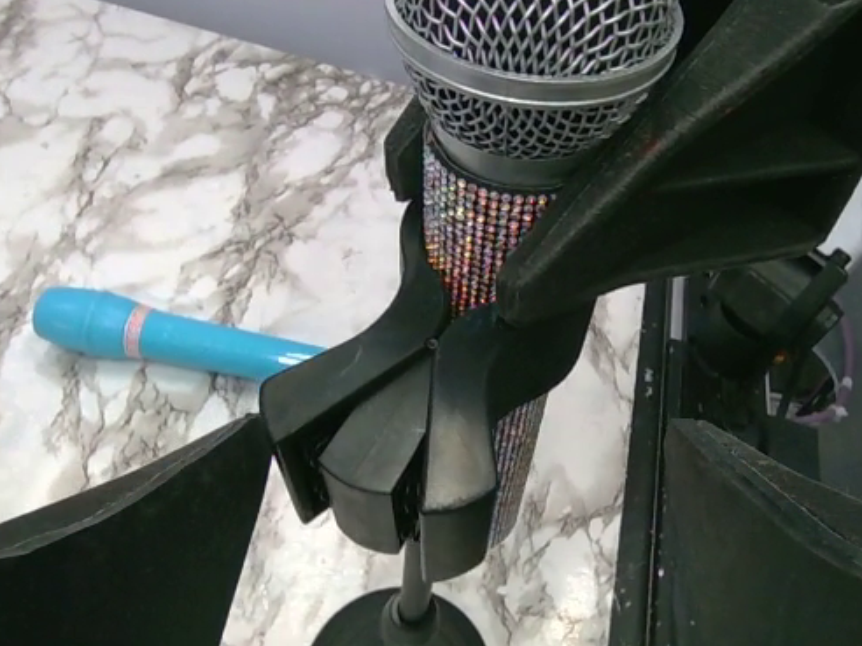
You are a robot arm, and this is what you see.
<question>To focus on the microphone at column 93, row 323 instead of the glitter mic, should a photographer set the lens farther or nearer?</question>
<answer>farther</answer>
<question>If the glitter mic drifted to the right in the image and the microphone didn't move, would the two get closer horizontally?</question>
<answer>no</answer>
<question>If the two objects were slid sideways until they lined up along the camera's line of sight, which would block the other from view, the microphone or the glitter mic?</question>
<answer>the glitter mic</answer>
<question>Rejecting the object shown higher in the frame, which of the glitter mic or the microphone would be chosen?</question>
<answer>the microphone</answer>
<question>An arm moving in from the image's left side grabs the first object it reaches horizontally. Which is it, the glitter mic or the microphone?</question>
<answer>the microphone</answer>
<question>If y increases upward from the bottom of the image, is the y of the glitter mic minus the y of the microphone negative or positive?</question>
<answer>positive</answer>
